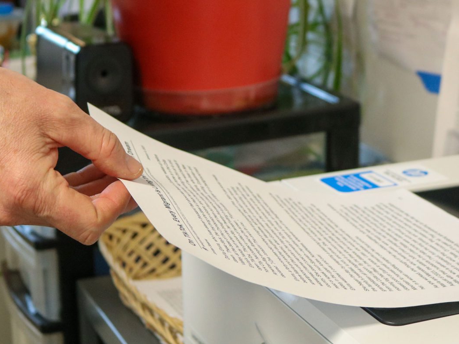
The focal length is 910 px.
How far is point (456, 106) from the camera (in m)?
1.089
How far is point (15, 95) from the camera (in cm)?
79.0
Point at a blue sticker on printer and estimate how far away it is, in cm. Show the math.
Position in the image: (357, 181)
Edges: (322, 181), (396, 183)
Span in the image = √((396 - 322)² + (183 - 181)²) = 74 px
True span ≈ 7.5 cm
Depth = focal length × true span / span in the image = 910 × 7.5 / 74 = 92.2 cm
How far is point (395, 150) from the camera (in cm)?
135.0
